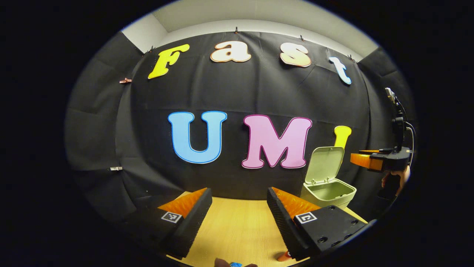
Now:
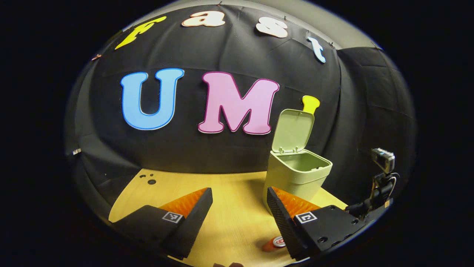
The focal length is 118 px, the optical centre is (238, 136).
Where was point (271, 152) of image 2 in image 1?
[304, 183]
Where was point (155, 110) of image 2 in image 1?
[204, 148]
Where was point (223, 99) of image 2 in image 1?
[262, 140]
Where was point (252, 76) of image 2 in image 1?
[287, 116]
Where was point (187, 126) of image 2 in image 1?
[231, 161]
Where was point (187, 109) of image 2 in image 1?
[232, 148]
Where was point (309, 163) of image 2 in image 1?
[336, 191]
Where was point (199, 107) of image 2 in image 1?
[242, 146]
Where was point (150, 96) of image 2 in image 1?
[198, 135]
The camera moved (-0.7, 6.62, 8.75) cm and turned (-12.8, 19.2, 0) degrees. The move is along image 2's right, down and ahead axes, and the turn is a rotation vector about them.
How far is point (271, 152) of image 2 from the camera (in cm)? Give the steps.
In image 1: (304, 183)
Lens distortion: too large to triangulate
Depth ≈ 45.0 cm
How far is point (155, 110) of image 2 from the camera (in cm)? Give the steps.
In image 1: (204, 148)
Lens distortion: too large to triangulate
Depth ≈ 41.2 cm
